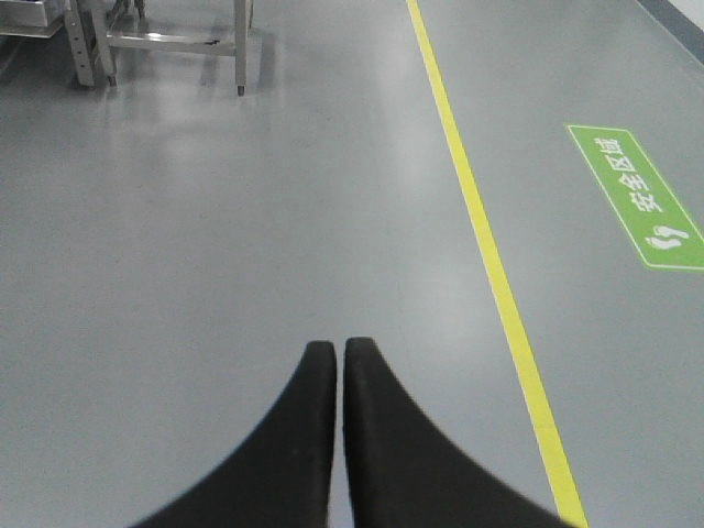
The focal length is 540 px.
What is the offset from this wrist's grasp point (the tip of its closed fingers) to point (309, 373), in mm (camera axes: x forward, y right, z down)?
(-22, -6, -6)

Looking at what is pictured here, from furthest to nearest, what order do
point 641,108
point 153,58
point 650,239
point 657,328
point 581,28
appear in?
point 581,28
point 641,108
point 153,58
point 650,239
point 657,328

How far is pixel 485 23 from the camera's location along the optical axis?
2.76m

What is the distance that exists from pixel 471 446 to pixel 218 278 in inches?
28.28

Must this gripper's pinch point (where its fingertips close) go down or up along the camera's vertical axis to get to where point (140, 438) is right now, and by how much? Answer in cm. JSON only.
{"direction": "down", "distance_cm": 36.4}

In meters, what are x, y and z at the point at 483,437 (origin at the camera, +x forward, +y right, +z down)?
(1.171, 0.310, 0.425)

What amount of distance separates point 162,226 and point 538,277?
41.68 inches

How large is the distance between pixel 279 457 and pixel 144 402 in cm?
117.6

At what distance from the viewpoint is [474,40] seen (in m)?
2.61

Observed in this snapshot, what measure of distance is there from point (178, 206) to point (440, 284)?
2.530ft

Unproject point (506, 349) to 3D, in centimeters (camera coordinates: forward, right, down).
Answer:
(134.4, 41.3, 27.1)

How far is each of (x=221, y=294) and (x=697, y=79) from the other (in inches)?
99.82

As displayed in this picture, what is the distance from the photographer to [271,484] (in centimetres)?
6.6

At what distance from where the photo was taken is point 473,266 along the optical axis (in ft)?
5.02

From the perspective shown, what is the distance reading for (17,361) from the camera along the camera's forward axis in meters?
1.17

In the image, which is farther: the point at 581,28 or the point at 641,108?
the point at 581,28

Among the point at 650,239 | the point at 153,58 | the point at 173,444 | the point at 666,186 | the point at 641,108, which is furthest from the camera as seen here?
the point at 641,108

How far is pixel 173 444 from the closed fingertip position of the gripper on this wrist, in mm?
1082

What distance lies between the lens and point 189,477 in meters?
1.04

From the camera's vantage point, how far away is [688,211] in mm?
1844

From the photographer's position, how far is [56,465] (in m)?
1.03

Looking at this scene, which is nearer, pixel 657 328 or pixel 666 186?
pixel 657 328

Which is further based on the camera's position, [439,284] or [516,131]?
[516,131]

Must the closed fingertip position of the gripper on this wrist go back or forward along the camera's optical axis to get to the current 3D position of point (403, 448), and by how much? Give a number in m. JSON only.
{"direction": "back", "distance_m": 0.045}

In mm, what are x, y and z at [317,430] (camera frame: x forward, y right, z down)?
(80, -3, 28)

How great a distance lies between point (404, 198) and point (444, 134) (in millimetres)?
428

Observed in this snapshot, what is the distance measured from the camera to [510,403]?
123.7cm
